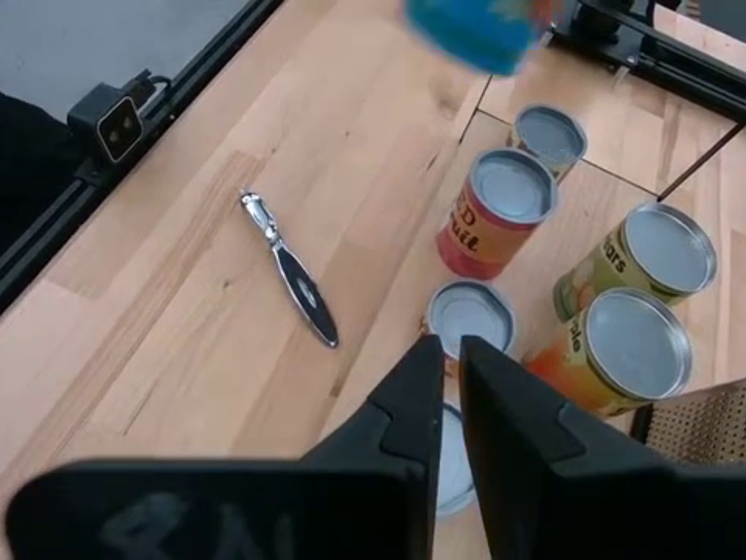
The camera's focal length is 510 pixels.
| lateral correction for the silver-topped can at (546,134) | Right |
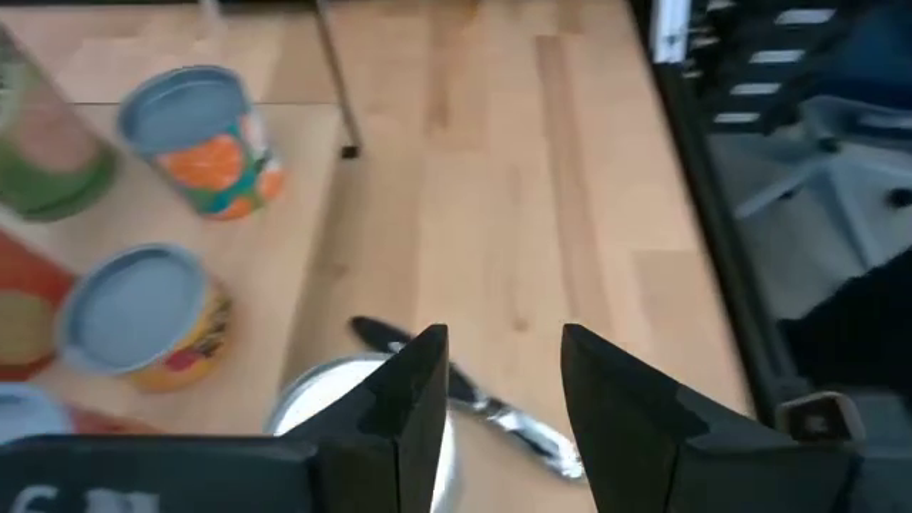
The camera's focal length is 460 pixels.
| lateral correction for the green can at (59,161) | Left |
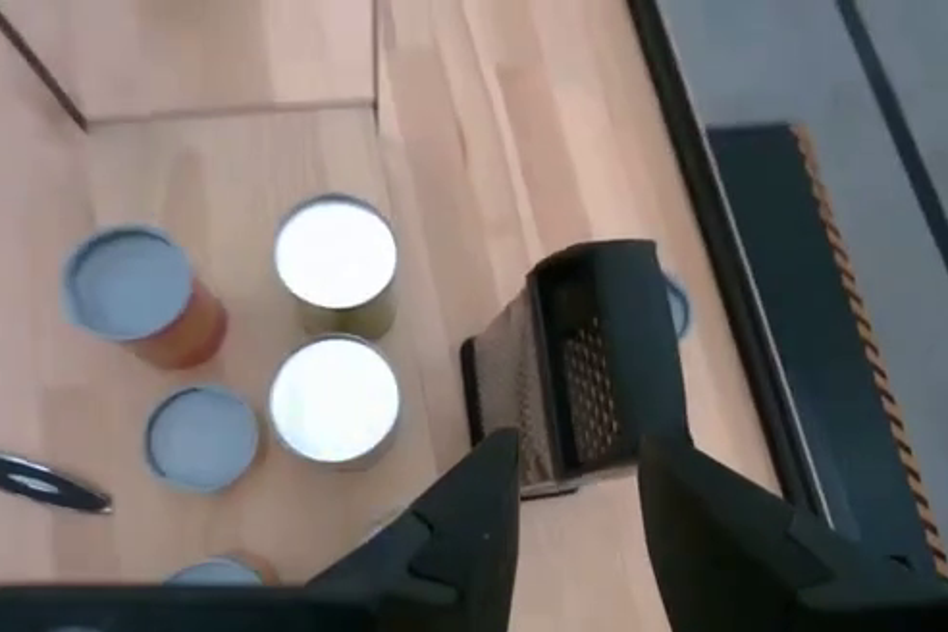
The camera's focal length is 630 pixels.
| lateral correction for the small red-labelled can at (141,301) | Left |
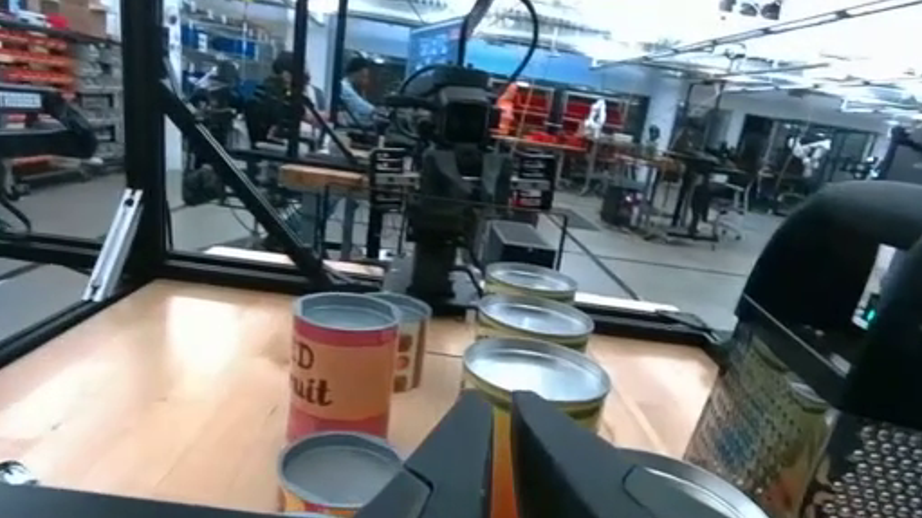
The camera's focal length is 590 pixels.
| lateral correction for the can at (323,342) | Left |
